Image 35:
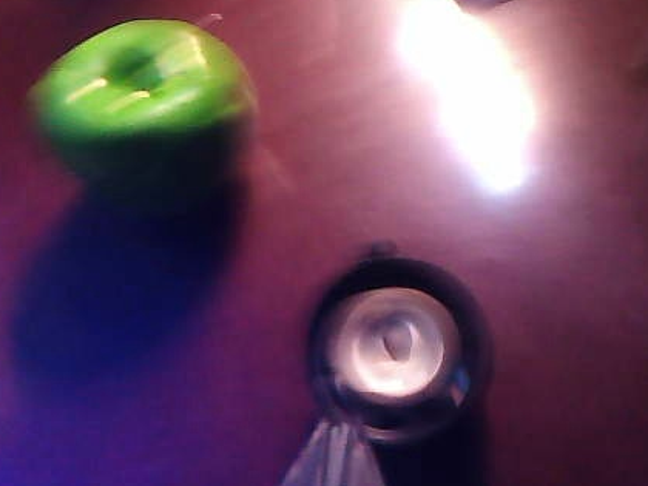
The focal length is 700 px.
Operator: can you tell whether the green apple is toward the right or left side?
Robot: left
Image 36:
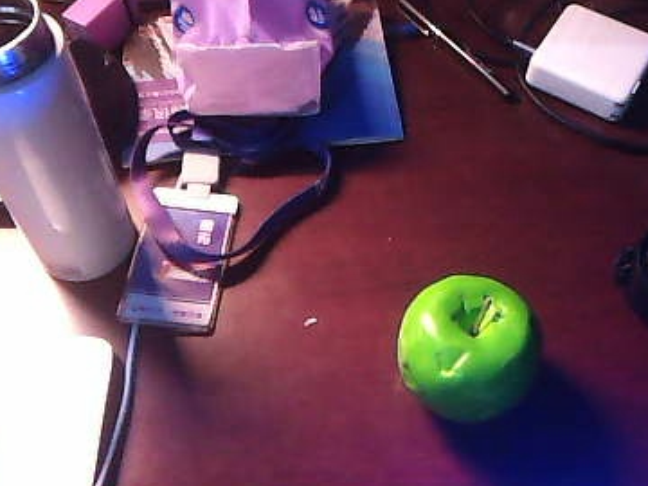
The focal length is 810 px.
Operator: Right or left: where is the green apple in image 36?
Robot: right
